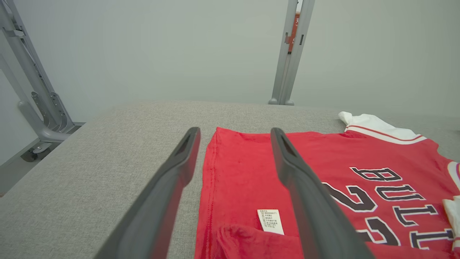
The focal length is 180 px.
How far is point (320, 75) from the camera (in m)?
0.688
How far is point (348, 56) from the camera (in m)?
0.643
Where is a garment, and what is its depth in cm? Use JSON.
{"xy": [381, 168], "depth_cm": 26.6}
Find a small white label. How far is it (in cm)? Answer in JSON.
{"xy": [268, 215], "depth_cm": 20.6}
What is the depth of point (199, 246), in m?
0.174
